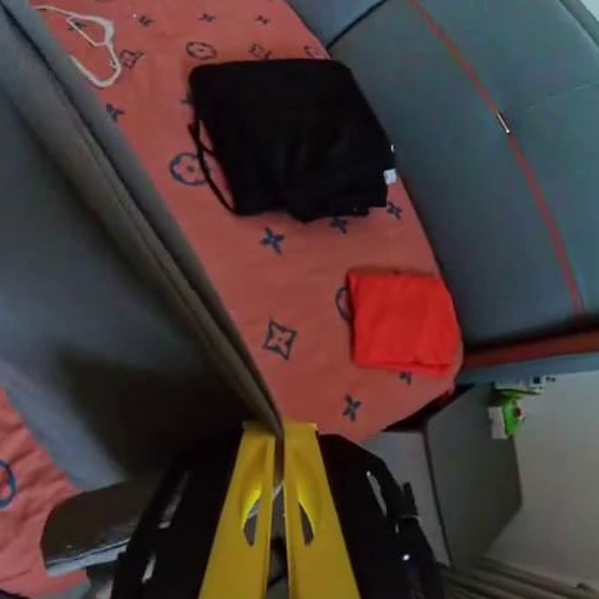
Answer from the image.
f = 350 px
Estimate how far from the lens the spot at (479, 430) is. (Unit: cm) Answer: 100.2
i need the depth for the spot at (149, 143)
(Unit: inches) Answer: 25.3
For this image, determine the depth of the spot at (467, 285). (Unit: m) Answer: 0.928
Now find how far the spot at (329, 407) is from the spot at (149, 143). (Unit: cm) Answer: 63.0
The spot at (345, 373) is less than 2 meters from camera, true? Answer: yes
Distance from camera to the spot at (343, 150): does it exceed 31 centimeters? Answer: yes
